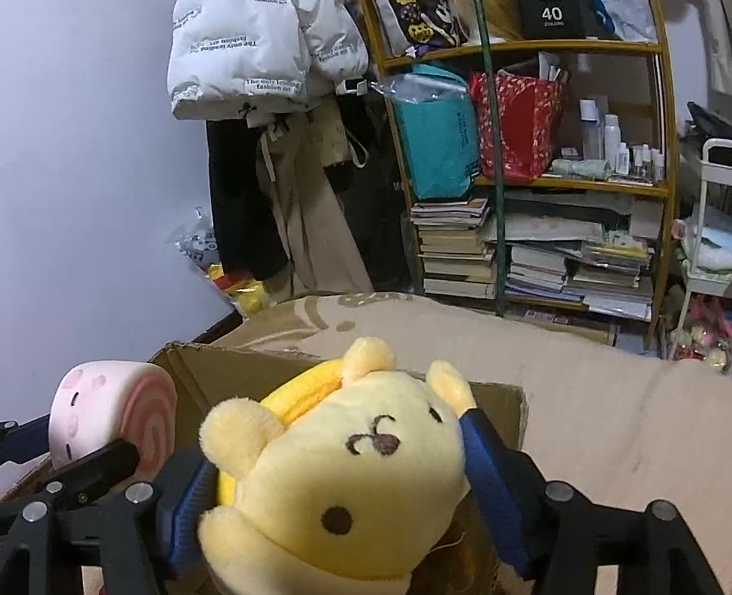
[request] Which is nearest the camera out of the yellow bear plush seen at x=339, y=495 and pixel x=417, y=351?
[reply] yellow bear plush seen at x=339, y=495
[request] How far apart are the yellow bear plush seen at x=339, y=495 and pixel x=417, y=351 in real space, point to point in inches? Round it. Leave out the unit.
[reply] 13
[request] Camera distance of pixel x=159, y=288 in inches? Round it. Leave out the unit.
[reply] 43
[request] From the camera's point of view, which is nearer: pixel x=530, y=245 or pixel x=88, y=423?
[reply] pixel x=88, y=423
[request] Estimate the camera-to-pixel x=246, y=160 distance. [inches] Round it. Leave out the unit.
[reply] 37
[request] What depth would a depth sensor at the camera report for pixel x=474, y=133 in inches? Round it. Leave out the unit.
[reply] 33
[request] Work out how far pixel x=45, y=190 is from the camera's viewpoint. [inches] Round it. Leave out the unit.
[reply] 30
